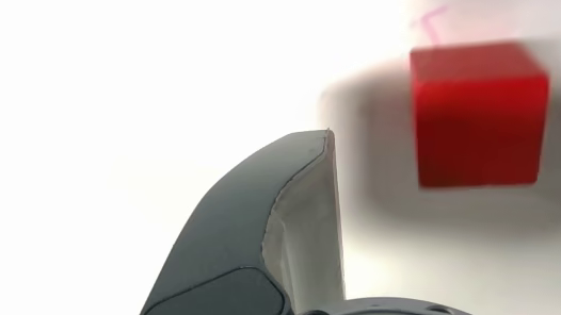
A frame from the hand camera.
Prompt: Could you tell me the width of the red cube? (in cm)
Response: 4.1 cm

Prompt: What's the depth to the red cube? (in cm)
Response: 12.9 cm

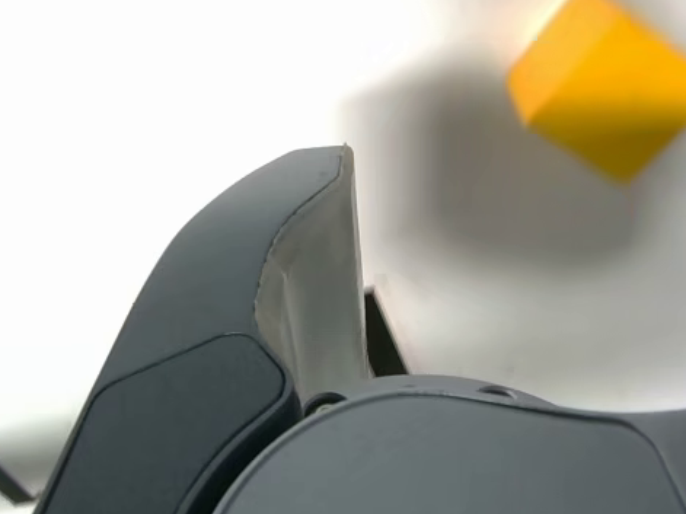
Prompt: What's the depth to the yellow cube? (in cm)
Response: 15.9 cm

